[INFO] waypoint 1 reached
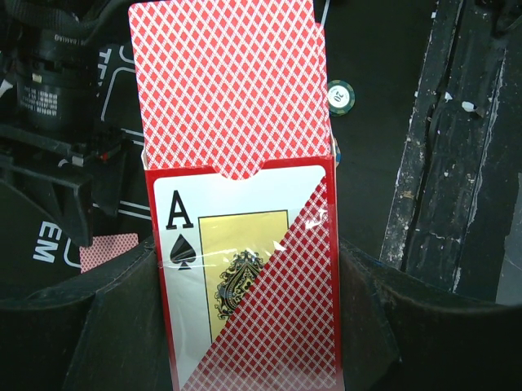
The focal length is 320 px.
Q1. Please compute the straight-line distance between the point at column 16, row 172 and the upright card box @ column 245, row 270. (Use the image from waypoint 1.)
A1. 248 millimeters

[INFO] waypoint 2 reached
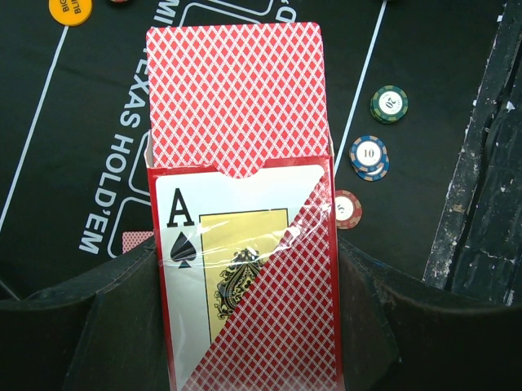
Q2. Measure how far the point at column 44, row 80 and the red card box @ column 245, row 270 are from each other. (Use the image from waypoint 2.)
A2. 384 millimeters

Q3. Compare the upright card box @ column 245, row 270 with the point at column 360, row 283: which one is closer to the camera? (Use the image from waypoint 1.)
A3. the point at column 360, row 283

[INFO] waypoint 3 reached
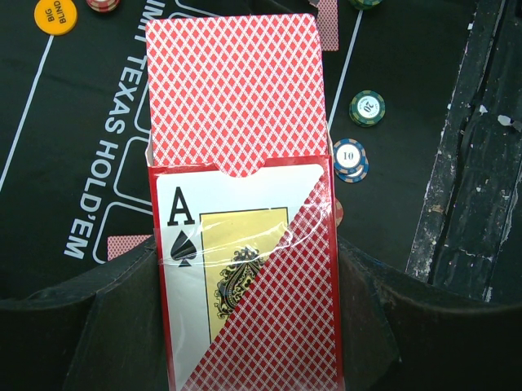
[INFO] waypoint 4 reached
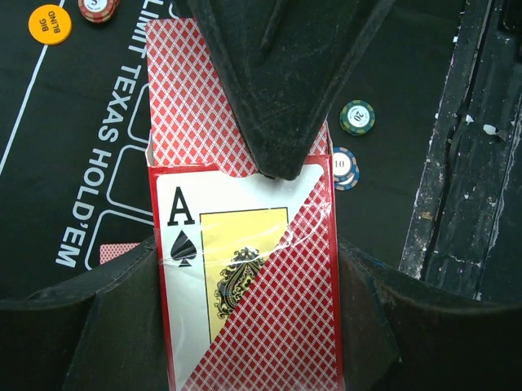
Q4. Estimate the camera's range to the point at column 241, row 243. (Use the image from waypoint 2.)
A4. 110 millimeters

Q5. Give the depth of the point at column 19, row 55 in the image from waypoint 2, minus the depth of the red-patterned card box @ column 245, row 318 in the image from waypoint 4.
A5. 253 millimeters

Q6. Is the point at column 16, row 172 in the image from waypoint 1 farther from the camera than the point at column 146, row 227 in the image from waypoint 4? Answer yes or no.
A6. no

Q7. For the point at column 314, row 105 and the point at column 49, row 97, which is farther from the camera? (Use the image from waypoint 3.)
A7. the point at column 49, row 97

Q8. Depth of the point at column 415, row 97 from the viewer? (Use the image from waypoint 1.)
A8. 389 millimeters

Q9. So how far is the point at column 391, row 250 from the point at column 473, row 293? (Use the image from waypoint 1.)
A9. 112 millimeters

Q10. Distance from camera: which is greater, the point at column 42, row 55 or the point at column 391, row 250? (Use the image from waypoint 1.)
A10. the point at column 391, row 250

